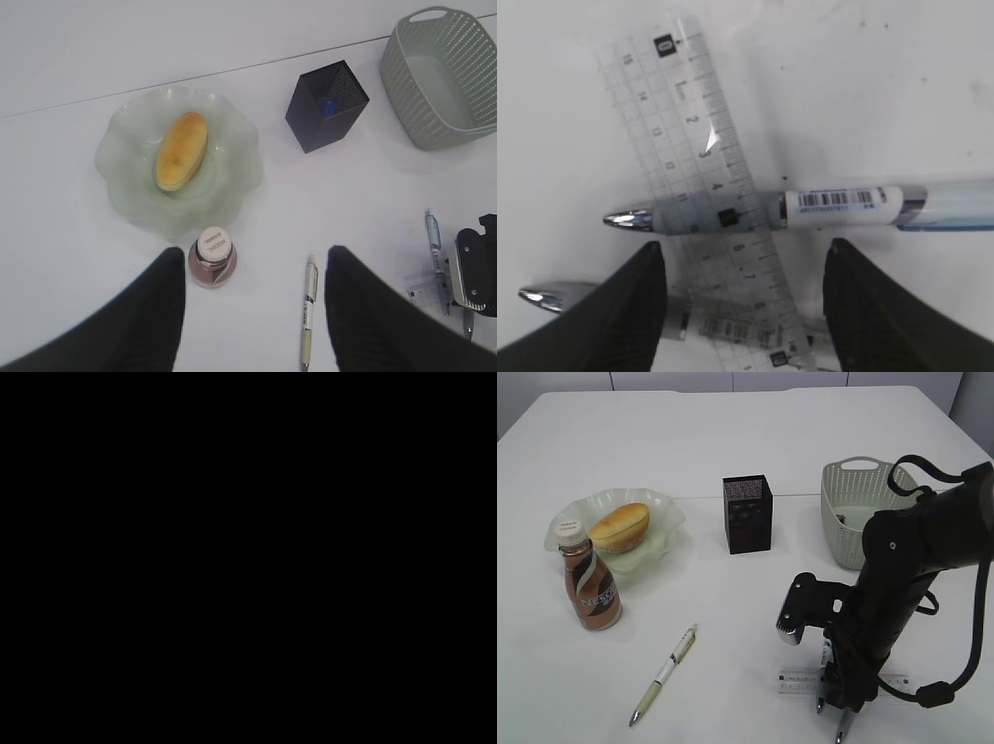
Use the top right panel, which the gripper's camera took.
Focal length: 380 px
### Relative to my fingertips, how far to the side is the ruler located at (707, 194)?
Left 1.0cm.

